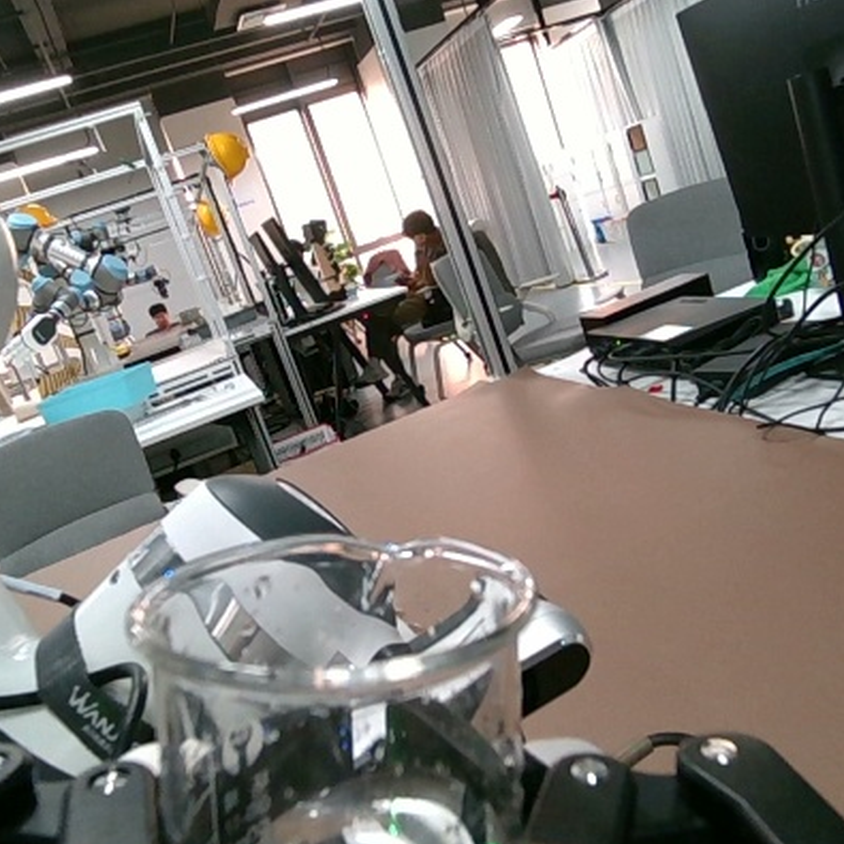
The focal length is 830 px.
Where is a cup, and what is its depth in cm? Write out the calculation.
Location: (336, 676)
Opposite edges: (157, 719), (518, 719)
Size in pixels = 518 - 157 = 361 px
Physical size ≈ 5.0 cm
Depth = focal length * physical size / size in pixels = 830 * 5.0 / 361 = 11.5 cm
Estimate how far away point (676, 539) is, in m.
0.675
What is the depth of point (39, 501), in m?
2.036
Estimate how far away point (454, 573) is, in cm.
14.5
